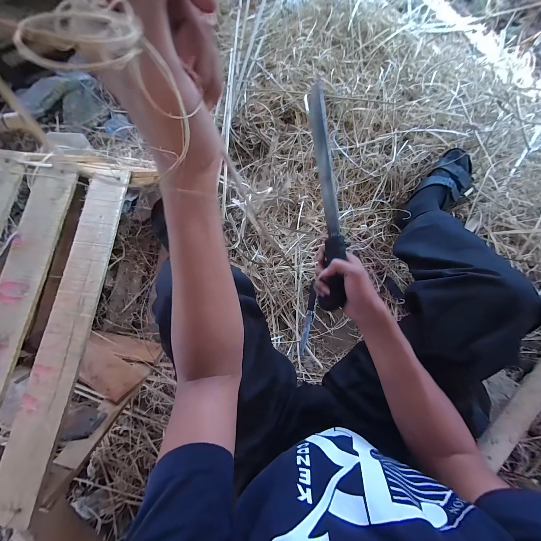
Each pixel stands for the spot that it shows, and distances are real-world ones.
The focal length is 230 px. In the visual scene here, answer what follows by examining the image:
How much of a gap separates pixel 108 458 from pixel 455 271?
35.85 inches

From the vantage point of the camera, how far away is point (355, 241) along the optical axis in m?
0.706

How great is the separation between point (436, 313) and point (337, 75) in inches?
30.02

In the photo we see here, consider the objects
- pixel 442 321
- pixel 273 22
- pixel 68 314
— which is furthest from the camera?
pixel 273 22

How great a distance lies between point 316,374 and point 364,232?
447 millimetres

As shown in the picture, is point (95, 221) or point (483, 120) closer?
point (95, 221)

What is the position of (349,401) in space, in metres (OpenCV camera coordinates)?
(0.146, 0.243, 0.422)

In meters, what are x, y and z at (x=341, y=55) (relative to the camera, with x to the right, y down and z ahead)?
(0.228, -0.685, 0.728)

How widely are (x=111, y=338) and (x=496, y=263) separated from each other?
86.2cm

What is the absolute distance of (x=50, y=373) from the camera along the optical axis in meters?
0.383

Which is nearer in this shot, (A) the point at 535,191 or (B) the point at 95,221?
(B) the point at 95,221

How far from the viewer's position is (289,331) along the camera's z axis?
70.6 cm

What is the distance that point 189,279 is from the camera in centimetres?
20.8

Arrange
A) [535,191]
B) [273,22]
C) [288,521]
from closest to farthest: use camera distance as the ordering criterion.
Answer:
[288,521] < [535,191] < [273,22]

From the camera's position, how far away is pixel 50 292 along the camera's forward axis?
0.428m

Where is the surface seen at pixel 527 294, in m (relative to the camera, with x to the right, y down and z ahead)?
(0.347, 0.032, 0.308)

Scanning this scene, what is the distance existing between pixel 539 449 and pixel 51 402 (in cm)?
107.0

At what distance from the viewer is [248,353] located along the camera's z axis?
35.4cm

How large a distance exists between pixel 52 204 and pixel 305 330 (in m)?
0.667

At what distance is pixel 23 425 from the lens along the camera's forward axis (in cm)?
37.0

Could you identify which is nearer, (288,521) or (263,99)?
(288,521)

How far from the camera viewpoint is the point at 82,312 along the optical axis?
40.5 centimetres

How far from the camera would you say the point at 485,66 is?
74.8 centimetres
